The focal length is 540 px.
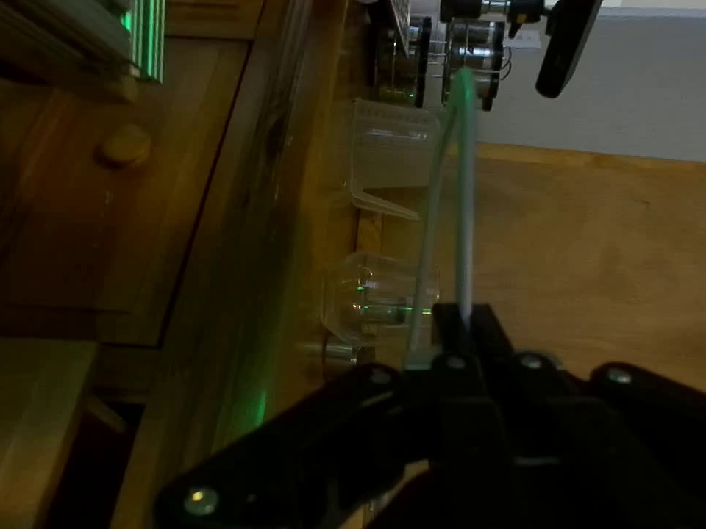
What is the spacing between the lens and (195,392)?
1.237 feet

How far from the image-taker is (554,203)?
3.059 ft

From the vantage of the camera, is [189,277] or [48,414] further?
[189,277]

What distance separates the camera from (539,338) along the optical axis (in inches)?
31.28

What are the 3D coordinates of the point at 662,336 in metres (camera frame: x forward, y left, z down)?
(0.802, -0.468, 0.110)

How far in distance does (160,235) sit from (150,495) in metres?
0.216

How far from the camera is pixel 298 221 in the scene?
42.3 cm

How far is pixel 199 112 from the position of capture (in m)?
0.561

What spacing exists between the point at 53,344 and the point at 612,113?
107.3 cm

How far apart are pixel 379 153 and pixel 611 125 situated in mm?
556

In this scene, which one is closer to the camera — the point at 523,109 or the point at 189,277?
the point at 189,277

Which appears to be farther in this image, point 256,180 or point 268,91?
point 268,91

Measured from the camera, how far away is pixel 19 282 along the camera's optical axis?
0.456m

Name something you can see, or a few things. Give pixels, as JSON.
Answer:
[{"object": "white triangular hanger", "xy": [465, 192]}]

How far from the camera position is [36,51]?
10.31 inches

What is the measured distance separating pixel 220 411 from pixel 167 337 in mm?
107

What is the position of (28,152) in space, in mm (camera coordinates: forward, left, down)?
(533, 315, -109)

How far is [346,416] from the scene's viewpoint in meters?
0.105
